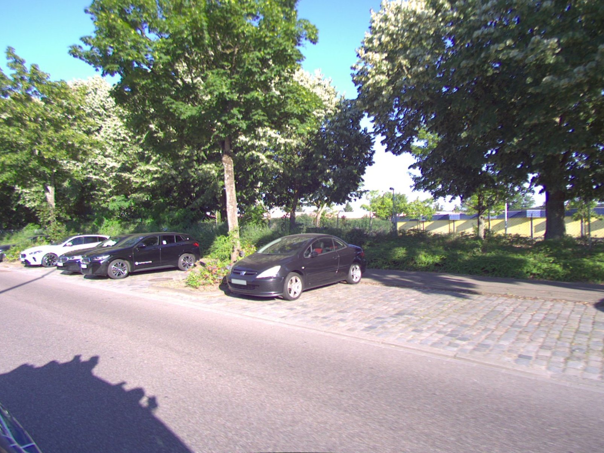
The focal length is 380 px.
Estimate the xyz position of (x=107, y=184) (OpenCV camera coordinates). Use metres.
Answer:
(-14.25, -2.98, 27.30)

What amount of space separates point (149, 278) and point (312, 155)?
11623 millimetres

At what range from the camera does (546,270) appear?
406 inches

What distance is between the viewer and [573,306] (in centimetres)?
717

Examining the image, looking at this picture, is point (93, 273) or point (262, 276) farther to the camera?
point (93, 273)

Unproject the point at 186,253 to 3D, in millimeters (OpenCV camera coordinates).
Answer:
(-4676, 1047, 15198)

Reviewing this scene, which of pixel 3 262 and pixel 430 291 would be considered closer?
pixel 430 291

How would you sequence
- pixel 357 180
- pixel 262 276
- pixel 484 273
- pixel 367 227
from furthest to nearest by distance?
pixel 357 180 → pixel 367 227 → pixel 484 273 → pixel 262 276

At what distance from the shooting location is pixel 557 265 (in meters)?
10.2

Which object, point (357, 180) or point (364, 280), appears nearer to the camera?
point (364, 280)

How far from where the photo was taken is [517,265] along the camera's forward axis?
35.6ft

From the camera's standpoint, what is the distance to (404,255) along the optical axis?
12.8m

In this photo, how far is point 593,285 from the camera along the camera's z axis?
8856mm

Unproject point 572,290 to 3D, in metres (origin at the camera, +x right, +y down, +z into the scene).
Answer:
(5.97, 1.36, 8.44)

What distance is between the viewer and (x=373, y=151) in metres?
19.7

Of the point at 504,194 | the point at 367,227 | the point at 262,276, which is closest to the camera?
the point at 262,276

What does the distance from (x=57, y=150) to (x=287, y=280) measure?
1821cm

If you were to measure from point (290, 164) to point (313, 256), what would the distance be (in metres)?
12.4

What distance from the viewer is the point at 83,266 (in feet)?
41.8

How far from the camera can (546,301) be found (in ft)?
24.8

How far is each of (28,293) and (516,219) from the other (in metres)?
60.3

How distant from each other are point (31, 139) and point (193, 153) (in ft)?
24.8

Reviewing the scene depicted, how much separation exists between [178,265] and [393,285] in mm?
8686
